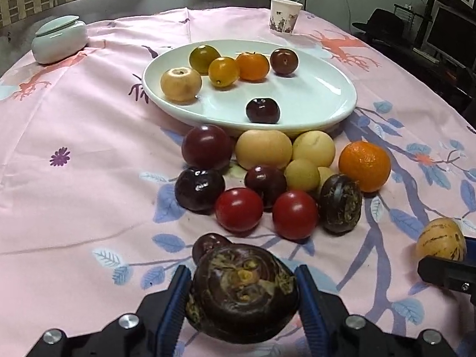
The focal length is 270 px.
How wide should I open the fingers to get around the dark purple fruit @ x=198, y=188? Tell me briefly. Something like 34mm.
So how far away from us is the dark wrinkled fruit @ x=242, y=300 in this picture? Tell me briefly. Around 97mm.
Say the depth of the dark purple fruit @ x=198, y=188. Tell me briefly. Roughly 182mm.
From the camera's point of view, which is nearer: the paper cup or the white plate? Tell me briefly. The white plate is closer.
